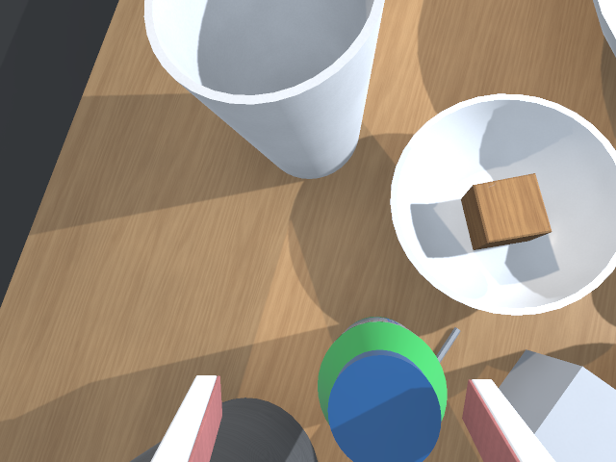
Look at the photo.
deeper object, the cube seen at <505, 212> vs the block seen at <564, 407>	the cube
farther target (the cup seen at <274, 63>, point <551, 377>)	the cup seen at <274, 63>
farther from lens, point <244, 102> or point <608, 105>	point <608, 105>
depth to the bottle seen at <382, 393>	10.8 cm
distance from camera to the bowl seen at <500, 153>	21.2 cm
